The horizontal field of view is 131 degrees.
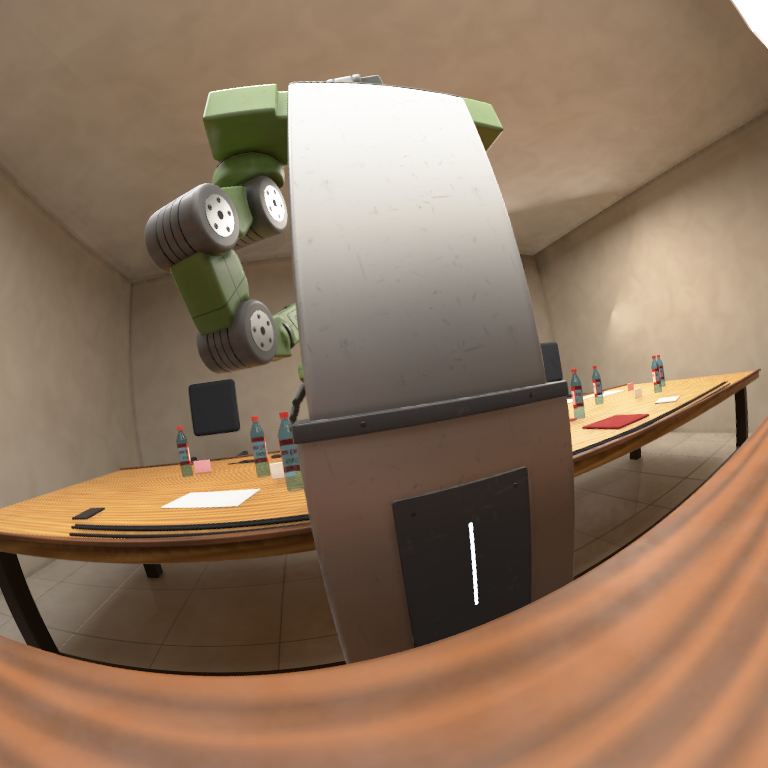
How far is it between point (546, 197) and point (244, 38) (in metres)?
3.754

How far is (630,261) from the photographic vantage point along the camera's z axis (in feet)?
11.430

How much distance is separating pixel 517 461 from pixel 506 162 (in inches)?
142.06

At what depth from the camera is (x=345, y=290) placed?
0.943 ft

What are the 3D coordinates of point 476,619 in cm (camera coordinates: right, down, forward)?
(9.4, 23.9, 27.3)

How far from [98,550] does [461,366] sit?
2.966 feet

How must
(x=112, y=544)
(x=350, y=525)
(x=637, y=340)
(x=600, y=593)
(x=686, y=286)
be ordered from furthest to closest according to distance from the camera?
(x=637, y=340) → (x=686, y=286) → (x=112, y=544) → (x=350, y=525) → (x=600, y=593)

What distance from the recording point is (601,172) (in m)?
2.785

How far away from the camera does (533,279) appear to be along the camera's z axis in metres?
5.414

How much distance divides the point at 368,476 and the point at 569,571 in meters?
0.273

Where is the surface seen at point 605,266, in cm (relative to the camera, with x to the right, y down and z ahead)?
(323.4, -171.5, 394.3)

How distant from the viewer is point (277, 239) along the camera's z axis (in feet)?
12.725

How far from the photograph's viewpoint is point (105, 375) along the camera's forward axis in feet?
10.198

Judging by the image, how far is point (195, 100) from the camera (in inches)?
57.77

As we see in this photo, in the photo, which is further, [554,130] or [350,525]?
[554,130]

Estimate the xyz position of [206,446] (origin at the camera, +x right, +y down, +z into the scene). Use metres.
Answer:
(-2.372, 0.835, 3.997)

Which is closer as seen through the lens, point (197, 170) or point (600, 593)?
point (600, 593)

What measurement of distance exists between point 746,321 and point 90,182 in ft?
21.454

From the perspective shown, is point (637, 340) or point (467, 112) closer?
point (467, 112)

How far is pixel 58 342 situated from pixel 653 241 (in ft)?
22.524

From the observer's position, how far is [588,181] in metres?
3.010

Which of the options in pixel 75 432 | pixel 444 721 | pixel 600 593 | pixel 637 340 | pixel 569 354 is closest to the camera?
pixel 444 721

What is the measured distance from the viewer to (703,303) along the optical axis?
8.311 ft
